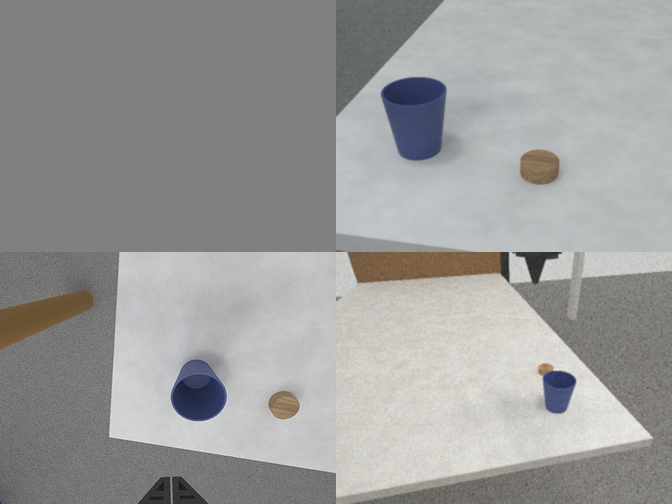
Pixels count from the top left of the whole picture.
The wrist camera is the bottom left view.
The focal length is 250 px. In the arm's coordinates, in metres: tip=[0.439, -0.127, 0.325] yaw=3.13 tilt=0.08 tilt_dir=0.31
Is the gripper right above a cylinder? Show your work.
Cylinder: pixel (283, 405)
Spot straight below the gripper: (181, 324)
Error right in the image ≈ 0.185 m
Error up in the image ≈ -0.145 m
Image right, in the arm's axes = (cos(yaw), sin(yaw)) = (cos(3.13), sin(3.13)) = (-1.000, 0.012)
Image up, in the arm's axes = (-sin(yaw), cos(yaw)) = (-0.012, -1.000)
Move = error right * image right + error up * image up = 0.185 * (-1.000, 0.012) + (-0.145) * (-0.012, -1.000) = (-0.183, 0.147) m
Target = tip + move = (0.439, -0.127) + (-0.183, 0.147) = (0.256, 0.020) m
Length of the move = sqrt((-0.183)^2 + 0.147^2) = 0.235 m
Lined up (within 0.02 m)? 0.235 >= 0.02, so no
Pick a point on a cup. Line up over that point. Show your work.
Cup: pixel (198, 392)
Spot straight below the gripper: (181, 324)
Error right in the image ≈ 0.030 m
Error up in the image ≈ -0.122 m
Image right, in the arm's axes = (cos(yaw), sin(yaw)) = (cos(3.13), sin(3.13)) = (-1.000, 0.012)
Image up, in the arm's axes = (-sin(yaw), cos(yaw)) = (-0.012, -1.000)
Move = error right * image right + error up * image up = 0.030 * (-1.000, 0.012) + (-0.122) * (-0.012, -1.000) = (-0.029, 0.122) m
Target = tip + move = (0.439, -0.127) + (-0.029, 0.122) = (0.410, -0.005) m
Length of the move = sqrt((-0.029)^2 + 0.122^2) = 0.125 m
Already lined up (within 0.02 m)? 0.125 >= 0.02, so no
